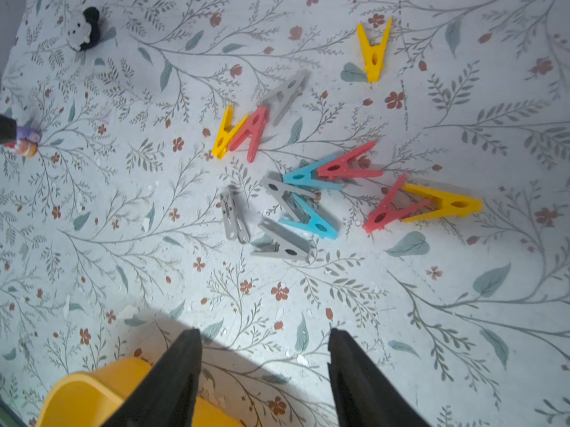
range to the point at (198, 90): 27.9 centimeters
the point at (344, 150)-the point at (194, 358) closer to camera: the point at (194, 358)
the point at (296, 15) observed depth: 26.2 centimeters
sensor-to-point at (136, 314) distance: 26.6 centimeters
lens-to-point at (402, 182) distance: 21.6 centimeters
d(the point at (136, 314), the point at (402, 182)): 31.0 centimeters
